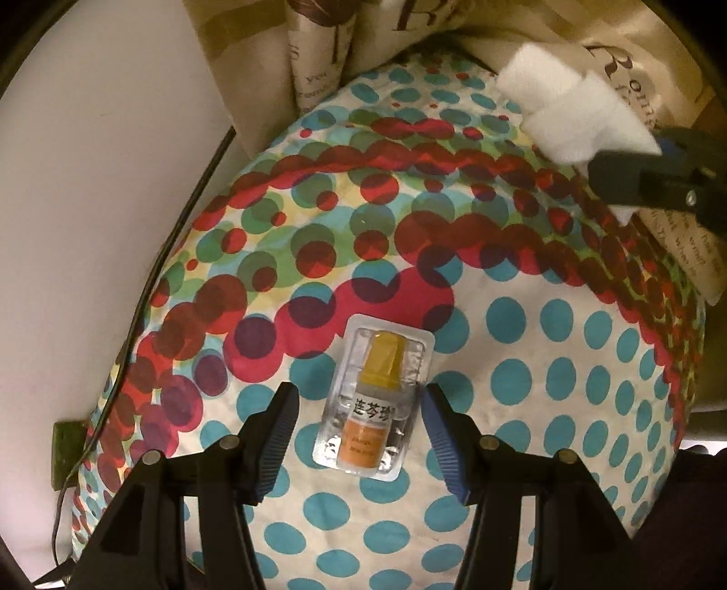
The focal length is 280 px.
Point (279, 431) or point (347, 407), which one's closer? Point (279, 431)
Point (463, 171) or point (394, 445), which one's closer? Point (394, 445)
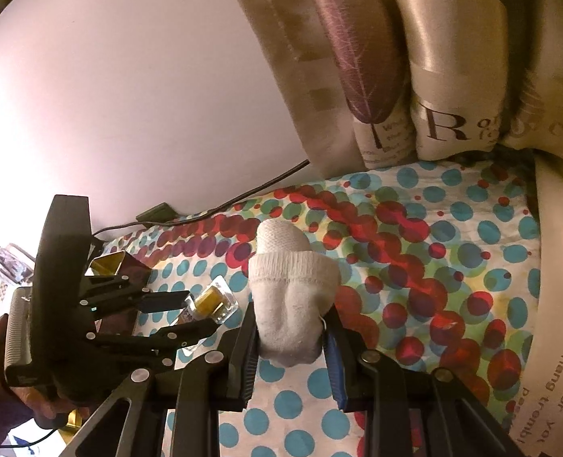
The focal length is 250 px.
Point (205, 152) or point (355, 298), which one's closer? Point (355, 298)
Point (243, 68) or point (277, 359), which one's closer? Point (277, 359)
